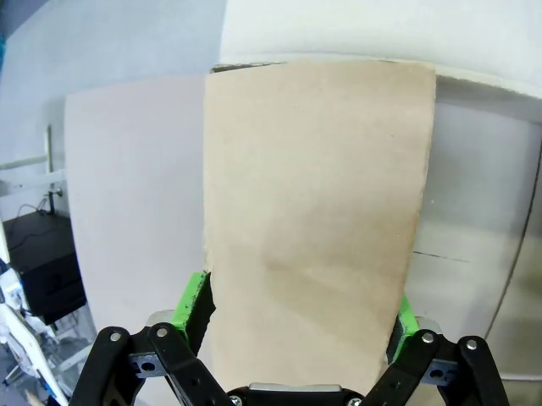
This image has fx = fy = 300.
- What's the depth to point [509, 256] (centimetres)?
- 18.2 centimeters
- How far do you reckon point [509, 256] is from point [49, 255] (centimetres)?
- 169.2 centimeters
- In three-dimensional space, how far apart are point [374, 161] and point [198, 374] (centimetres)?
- 9.8 centimeters
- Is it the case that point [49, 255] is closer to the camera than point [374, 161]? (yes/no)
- no
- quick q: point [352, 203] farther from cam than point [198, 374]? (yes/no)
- yes
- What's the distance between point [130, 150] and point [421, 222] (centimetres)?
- 30.6 centimeters
